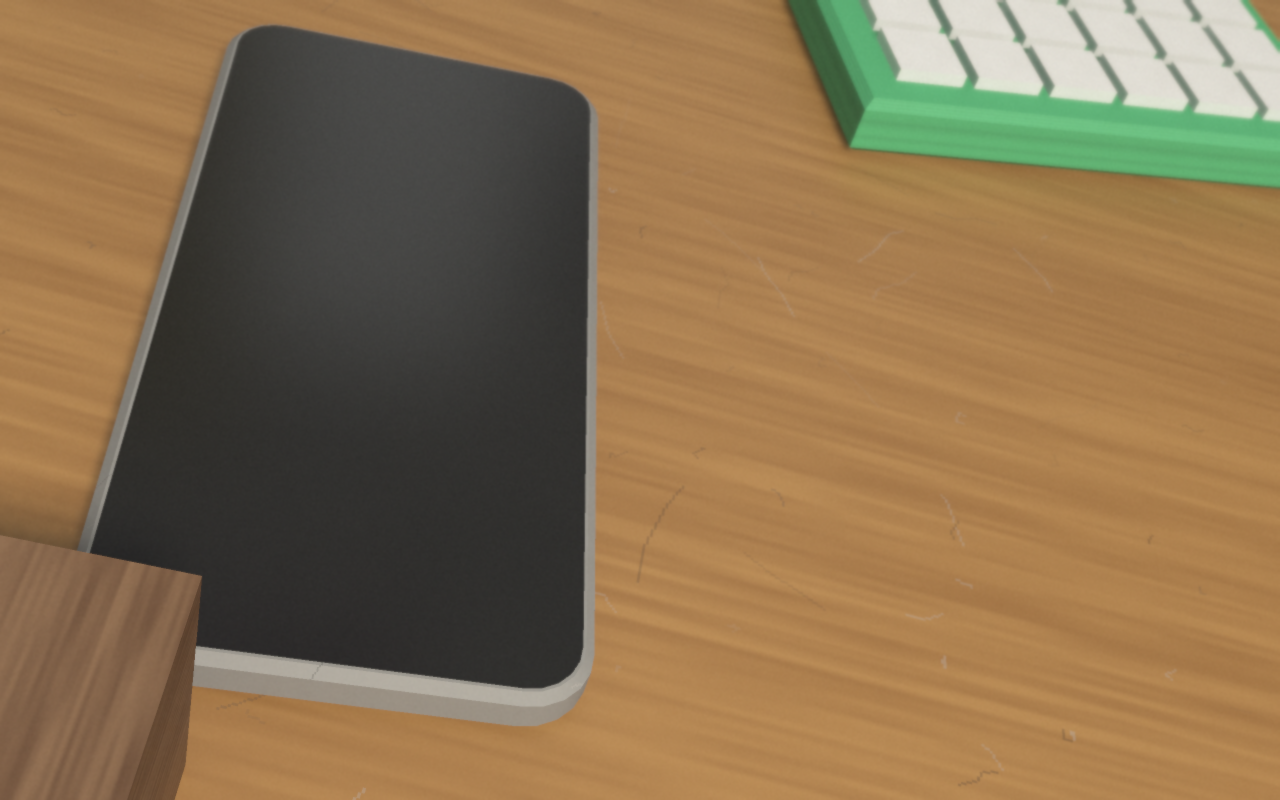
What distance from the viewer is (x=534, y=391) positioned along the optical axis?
0.877 ft

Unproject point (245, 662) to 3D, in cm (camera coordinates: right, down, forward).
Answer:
(-5.3, 3.6, 21.9)

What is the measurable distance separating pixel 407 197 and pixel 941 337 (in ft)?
0.350

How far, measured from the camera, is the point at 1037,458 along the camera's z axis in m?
0.299

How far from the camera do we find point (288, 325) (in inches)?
10.39

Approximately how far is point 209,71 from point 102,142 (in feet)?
0.104

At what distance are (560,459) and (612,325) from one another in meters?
0.045

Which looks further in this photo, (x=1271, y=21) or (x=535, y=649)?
(x=1271, y=21)

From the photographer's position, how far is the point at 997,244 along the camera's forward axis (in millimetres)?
343

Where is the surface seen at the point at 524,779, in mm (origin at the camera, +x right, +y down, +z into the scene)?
(-16, 53, 225)

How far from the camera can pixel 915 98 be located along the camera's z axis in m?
0.349

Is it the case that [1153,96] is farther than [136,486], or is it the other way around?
[1153,96]

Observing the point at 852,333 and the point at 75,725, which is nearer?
the point at 75,725

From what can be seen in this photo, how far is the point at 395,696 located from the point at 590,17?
193mm

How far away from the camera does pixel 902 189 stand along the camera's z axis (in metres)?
0.349

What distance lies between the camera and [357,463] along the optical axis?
247 millimetres

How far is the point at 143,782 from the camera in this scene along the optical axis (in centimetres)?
17.5
